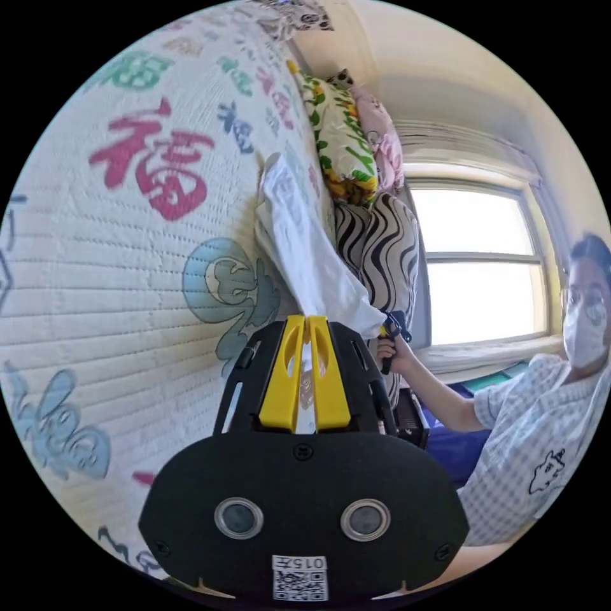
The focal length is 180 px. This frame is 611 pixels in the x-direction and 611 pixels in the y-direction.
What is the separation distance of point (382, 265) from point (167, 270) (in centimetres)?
70.2

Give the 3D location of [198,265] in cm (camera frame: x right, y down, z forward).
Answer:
(-9.4, -3.8, 13.1)

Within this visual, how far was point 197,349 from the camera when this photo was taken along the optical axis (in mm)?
129

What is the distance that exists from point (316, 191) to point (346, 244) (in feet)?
1.233

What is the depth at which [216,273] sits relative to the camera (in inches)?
5.95

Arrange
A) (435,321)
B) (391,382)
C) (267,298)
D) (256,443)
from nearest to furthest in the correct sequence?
1. (256,443)
2. (267,298)
3. (391,382)
4. (435,321)

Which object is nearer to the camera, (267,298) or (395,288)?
(267,298)

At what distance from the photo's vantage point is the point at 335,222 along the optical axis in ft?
2.963

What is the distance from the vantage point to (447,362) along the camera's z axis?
83.0 cm

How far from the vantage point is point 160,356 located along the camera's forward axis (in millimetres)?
97

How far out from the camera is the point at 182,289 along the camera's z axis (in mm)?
118

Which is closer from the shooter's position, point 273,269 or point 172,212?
point 172,212

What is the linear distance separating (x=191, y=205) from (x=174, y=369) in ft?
0.440

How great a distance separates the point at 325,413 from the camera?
0.063 metres

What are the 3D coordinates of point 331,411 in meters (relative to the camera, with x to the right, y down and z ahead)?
(0.008, 0.039, 0.064)

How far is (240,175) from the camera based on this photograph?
0.558ft

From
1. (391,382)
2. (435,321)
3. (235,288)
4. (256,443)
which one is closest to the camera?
(256,443)

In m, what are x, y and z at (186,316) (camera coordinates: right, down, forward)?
(-0.097, 0.004, 0.120)

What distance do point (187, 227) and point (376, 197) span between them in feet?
3.136

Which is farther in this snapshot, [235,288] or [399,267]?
[399,267]

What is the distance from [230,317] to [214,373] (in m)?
0.057

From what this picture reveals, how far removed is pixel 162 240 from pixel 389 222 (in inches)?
33.45

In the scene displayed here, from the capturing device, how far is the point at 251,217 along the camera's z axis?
0.651 feet
